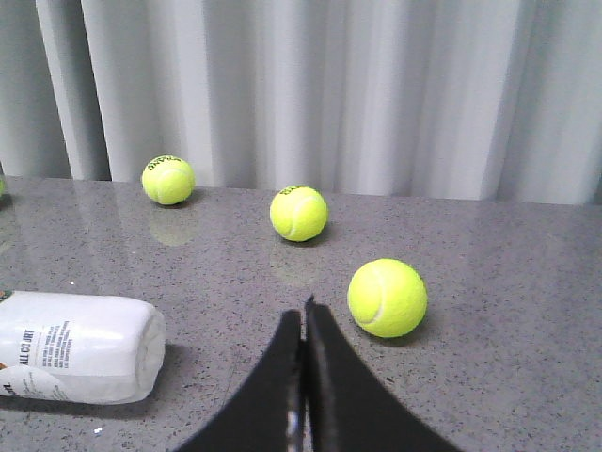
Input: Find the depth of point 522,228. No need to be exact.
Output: approximately 60 centimetres
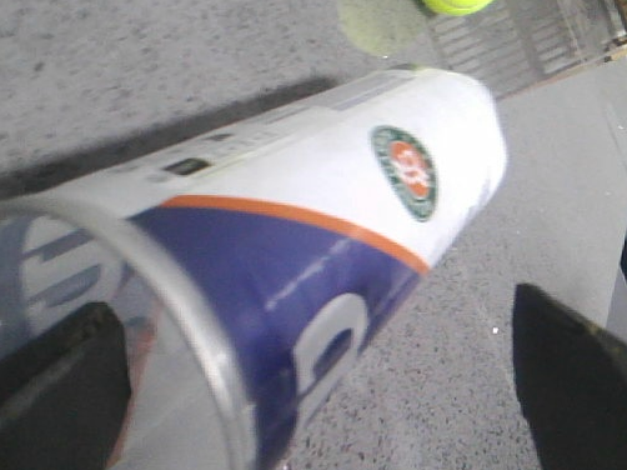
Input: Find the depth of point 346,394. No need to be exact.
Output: approximately 24 centimetres
